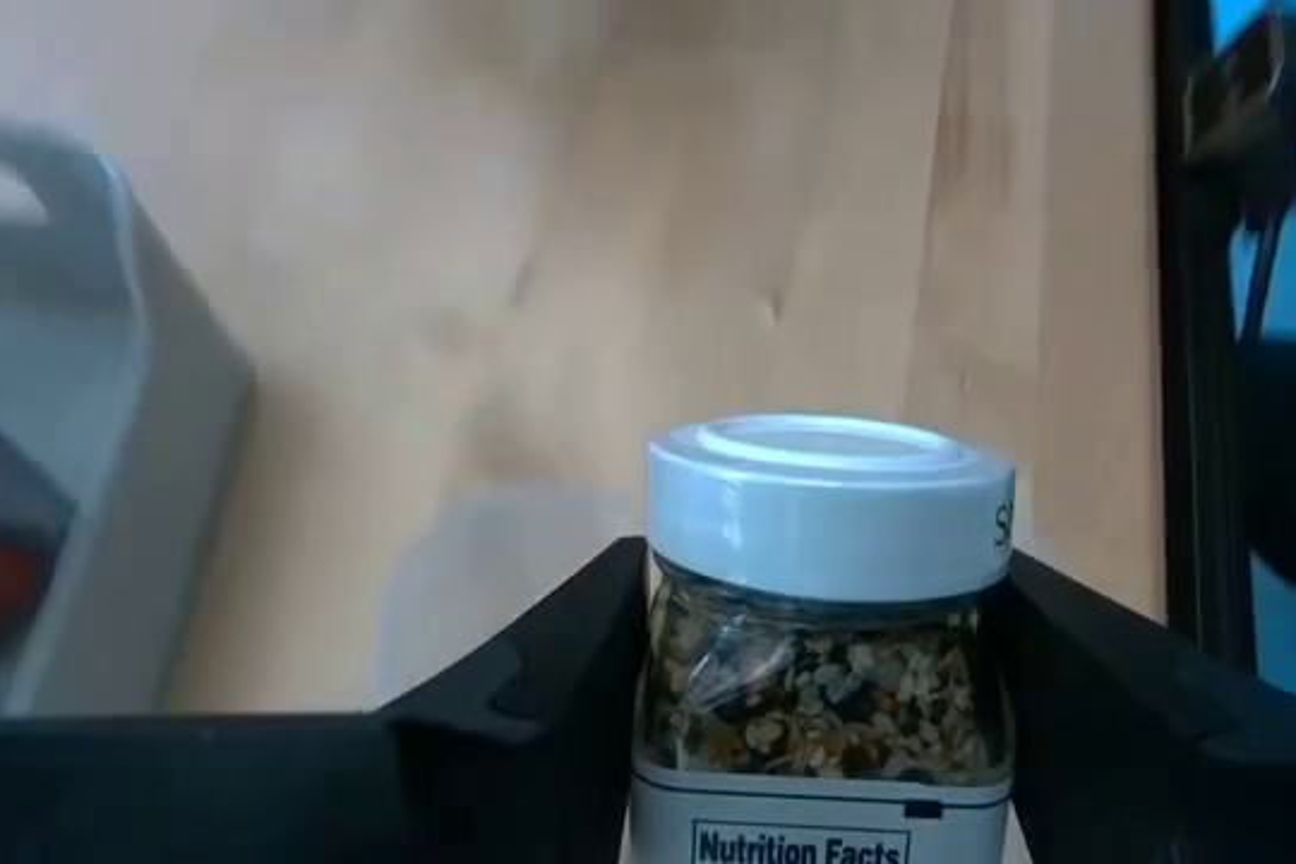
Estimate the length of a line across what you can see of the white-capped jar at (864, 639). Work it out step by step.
Physical size ≈ 3.5 cm
Endpoints: (650, 638), (981, 641)
Apparent size = √((981 - 650)² + (641 - 638)²) = 331 px
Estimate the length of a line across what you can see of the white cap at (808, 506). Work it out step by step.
Physical size ≈ 3.8 cm
Endpoints: (648, 495), (1009, 521)
Apparent size = √((1009 - 648)² + (521 - 495)²) = 362 px
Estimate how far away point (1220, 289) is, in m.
0.294
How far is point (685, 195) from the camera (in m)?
0.291
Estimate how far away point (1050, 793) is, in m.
0.077
